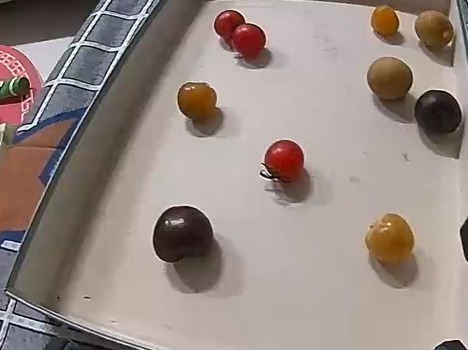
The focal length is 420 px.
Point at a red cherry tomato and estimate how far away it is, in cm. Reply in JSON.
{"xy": [282, 165], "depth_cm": 20.3}
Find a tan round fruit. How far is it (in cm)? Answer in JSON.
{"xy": [390, 79], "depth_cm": 21.8}
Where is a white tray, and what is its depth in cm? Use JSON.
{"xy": [289, 301], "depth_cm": 18.8}
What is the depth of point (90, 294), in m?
0.20
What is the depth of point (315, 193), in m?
0.21
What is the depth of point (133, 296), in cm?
19.8
